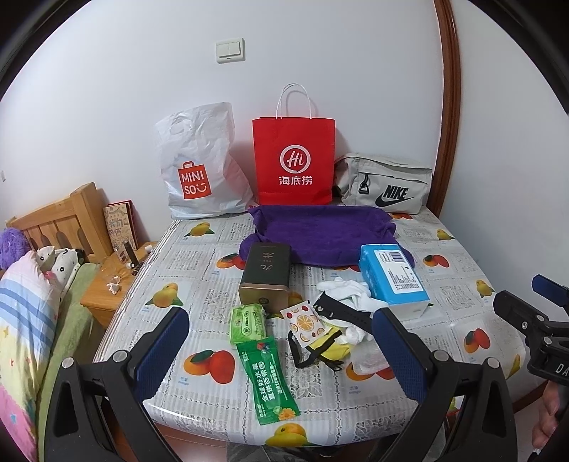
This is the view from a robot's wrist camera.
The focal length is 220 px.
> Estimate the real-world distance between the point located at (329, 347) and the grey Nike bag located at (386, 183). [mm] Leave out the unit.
527
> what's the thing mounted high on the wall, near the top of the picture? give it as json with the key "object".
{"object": "white wall switch"}
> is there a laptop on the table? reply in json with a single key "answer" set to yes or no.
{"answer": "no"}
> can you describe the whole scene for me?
a table with a fruit-patterned cloth stands against a white wall, with a few bags lined up at the back and boxes, packets and other odds and ends spread over it. a bed with striped bedding and a small wooden stand are off to the left. black gripper parts show at the bottom and right edges.
